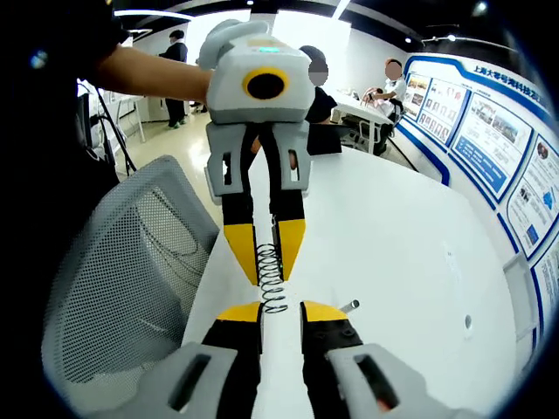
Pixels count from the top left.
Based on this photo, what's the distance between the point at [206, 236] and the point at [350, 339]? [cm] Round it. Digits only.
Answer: 29
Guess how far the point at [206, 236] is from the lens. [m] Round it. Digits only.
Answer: 0.31
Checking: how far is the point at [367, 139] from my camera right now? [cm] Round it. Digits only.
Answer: 209
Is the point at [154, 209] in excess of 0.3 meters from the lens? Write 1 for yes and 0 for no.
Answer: 0
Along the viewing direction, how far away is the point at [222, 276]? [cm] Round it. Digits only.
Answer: 26
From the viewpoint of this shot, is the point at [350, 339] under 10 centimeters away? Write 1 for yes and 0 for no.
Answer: 1
